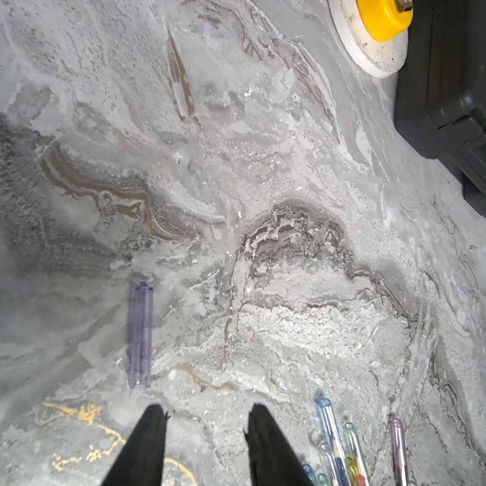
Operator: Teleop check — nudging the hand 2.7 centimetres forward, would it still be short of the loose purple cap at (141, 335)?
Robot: Yes
